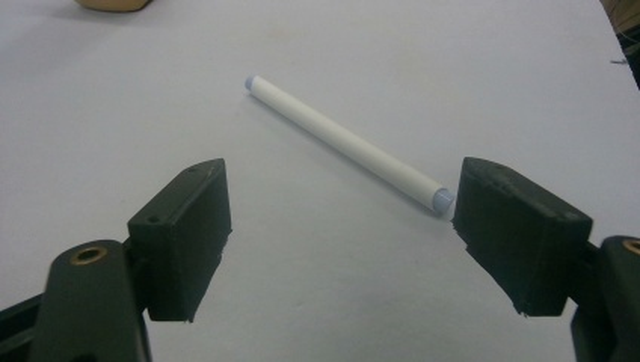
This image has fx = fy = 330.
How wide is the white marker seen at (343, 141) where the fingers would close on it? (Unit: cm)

1.3 cm

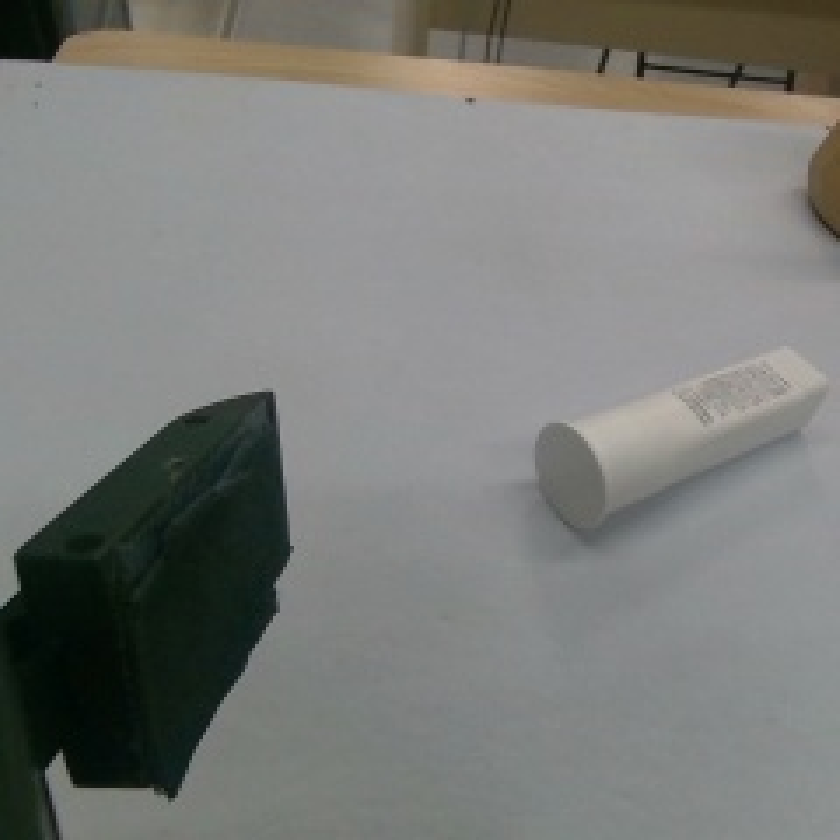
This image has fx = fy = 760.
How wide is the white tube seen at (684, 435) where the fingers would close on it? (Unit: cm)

2.3 cm

